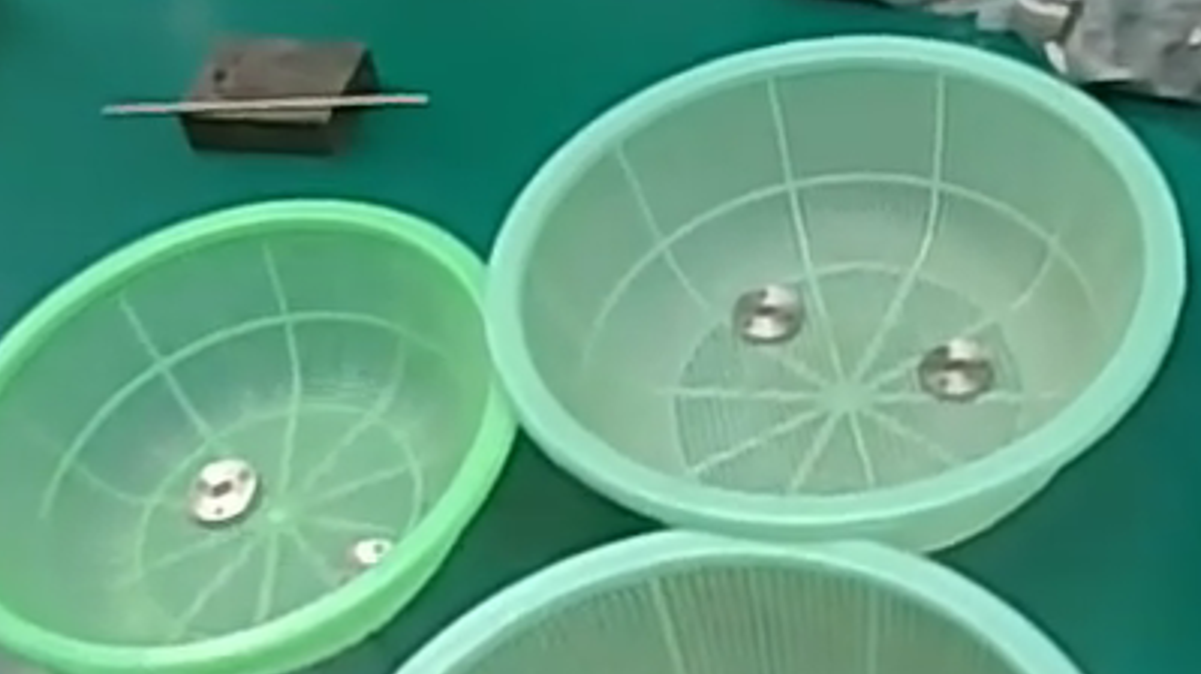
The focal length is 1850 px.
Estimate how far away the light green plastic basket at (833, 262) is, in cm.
53.0
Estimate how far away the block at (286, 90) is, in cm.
68.4
